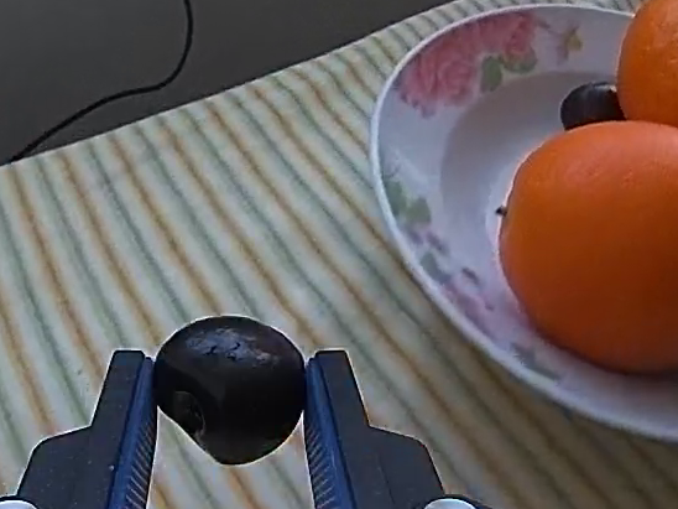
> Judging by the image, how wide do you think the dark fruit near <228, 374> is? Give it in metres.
0.024 metres
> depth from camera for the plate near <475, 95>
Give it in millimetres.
251 millimetres
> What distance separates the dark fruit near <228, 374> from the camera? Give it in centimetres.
11.2 centimetres
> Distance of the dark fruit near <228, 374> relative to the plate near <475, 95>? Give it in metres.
0.173 metres
